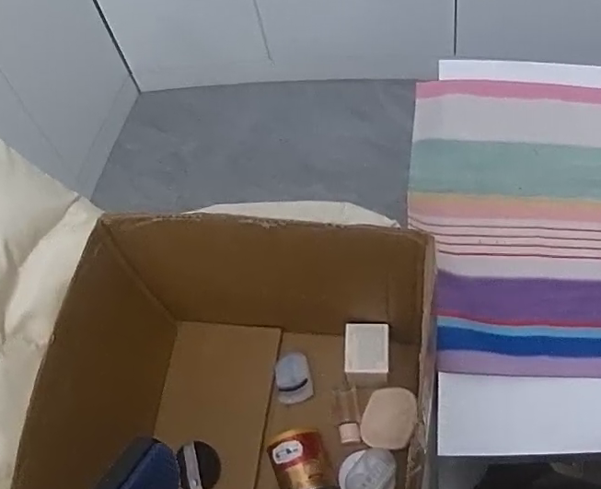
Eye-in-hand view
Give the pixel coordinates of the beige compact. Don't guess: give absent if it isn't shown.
(390, 419)
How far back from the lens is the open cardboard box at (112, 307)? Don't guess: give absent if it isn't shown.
48.3cm
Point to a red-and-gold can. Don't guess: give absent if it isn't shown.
(301, 465)
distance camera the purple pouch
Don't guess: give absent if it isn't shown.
absent
